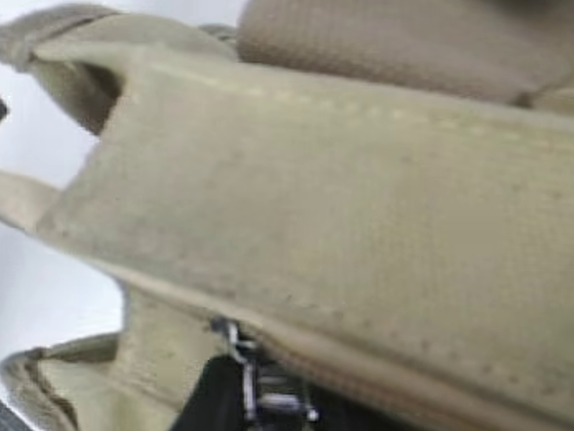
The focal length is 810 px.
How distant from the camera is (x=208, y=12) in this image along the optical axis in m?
0.37

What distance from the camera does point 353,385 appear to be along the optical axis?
0.323ft

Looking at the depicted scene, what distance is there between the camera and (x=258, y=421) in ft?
0.34

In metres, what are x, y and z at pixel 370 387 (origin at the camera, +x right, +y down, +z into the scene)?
(0.010, 0.021, 0.097)

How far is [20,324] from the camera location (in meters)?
0.46

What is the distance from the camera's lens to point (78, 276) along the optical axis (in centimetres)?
43.2

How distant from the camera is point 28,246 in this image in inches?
17.70

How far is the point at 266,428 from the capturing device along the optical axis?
10.3 cm

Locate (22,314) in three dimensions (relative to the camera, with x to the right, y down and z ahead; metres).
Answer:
(-0.150, 0.056, 0.459)

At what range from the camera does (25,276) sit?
45.4 cm

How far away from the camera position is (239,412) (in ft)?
0.32
